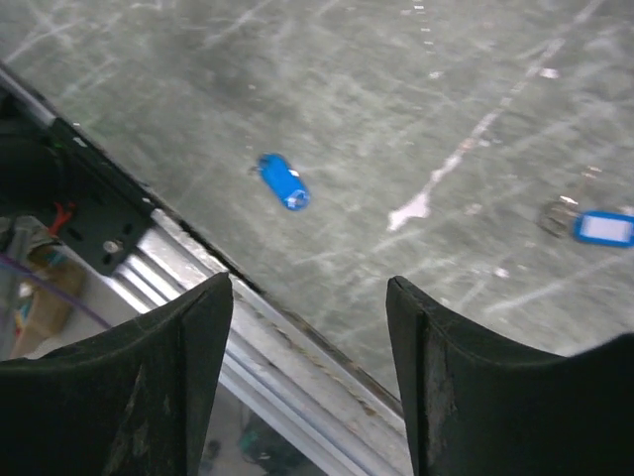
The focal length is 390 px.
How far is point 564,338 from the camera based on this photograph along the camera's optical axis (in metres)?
0.29

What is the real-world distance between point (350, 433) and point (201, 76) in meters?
0.32

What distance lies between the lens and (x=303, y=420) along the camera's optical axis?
1.124 feet

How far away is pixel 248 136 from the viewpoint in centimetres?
30.2

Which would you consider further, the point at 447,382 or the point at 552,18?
the point at 552,18

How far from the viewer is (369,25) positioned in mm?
273

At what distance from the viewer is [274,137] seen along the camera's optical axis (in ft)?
0.98

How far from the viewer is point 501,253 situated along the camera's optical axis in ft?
0.95

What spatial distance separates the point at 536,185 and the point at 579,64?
3.27 inches

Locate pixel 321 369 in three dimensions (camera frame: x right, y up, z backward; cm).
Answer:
(-0.3, -11.4, -33.2)

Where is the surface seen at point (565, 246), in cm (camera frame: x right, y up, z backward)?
(17.5, -0.8, -28.1)

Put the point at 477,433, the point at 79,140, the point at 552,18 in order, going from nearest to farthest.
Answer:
the point at 477,433 → the point at 552,18 → the point at 79,140

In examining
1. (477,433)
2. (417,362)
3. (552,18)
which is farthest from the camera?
(552,18)

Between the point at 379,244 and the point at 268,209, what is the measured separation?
0.301ft

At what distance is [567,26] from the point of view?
10.02 inches

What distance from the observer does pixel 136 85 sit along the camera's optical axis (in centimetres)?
30.8

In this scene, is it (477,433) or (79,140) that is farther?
(79,140)

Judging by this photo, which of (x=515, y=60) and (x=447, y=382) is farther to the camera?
(x=515, y=60)

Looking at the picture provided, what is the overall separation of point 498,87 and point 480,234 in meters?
0.10

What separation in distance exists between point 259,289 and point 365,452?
172 millimetres

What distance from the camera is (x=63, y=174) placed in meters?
0.31

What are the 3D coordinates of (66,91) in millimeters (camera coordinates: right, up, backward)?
(-213, 118, -318)

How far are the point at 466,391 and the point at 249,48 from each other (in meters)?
0.29
